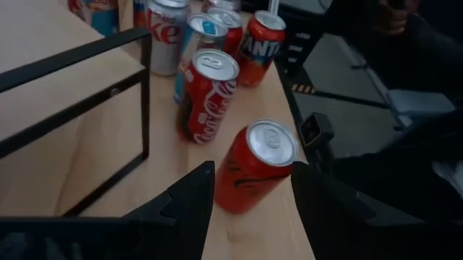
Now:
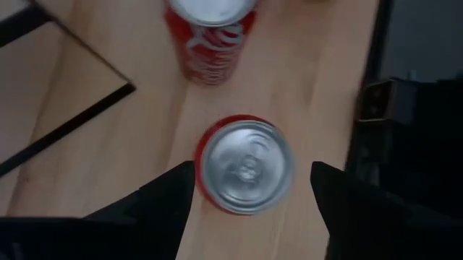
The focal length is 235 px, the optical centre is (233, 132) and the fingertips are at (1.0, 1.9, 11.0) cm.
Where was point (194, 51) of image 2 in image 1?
[209, 101]
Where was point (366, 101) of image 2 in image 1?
[304, 132]
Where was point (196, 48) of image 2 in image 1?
[212, 97]
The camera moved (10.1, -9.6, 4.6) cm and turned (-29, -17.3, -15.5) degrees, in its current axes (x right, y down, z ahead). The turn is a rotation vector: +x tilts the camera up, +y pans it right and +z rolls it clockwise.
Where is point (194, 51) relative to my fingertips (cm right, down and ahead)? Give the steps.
In image 1: (209, 101)
Lens distortion: small
With the camera's turn undone = (209, 101) rotated by (29, 17.3, 15.5) degrees = (316, -40)
Parallax in x = 316 - 194 = 122 px
Pixels from centre = 316 - 233 = 83 px
Depth = (focal length × move right - pixels from centre × move ahead) / parallax = (235 × 10.1 - 83 × 4.6) / 122 = (2373.5 - 381.8) / 122 = 1991.7 / 122 = 16.3 cm
Right of the camera = (x - centre x) × depth / focal length = (194 - 233) × 16.3 / 235 = -2.7 cm
Down from the camera = (y - centre y) × depth / focal length = (51 - 132) × 16.3 / 235 = -5.6 cm
From the fingertips = (right, down, depth) - fingertips = (-2.7, -5.6, 16.3) - (1.0, 1.9, 11.0) = (-3.7, -7.5, 5.3) cm
Between the fingers? no
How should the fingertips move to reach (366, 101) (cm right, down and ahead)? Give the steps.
In image 1: (304, 132)
Lens distortion: small
With the camera's turn undone = (304, 132) rotated by (29, 17.3, 15.5) degrees = (425, 30)
Parallax in y = 30 - 101 = -71 px
Pixels from centre = 30 - 132 = -102 px
Depth = (focal length × move down - pixels from centre × move ahead) / parallax = (235 × (-9.6) - (-102) × 4.6) / (-71) = (-2256 - (-469.2)) / (-71) = -1786.8 / (-71) = 25.2 cm
Right of the camera = (x - centre x) × depth / focal length = (366 - 233) × 25.2 / 235 = 14.3 cm
Down from the camera = (y - centre y) × depth / focal length = (101 - 132) × 25.2 / 235 = -3.3 cm
From the fingertips = (right, down, depth) - fingertips = (14.3, -3.3, 25.2) - (1.0, 1.9, 11.0) = (13.3, -5.2, 14.2) cm
Between the fingers? no
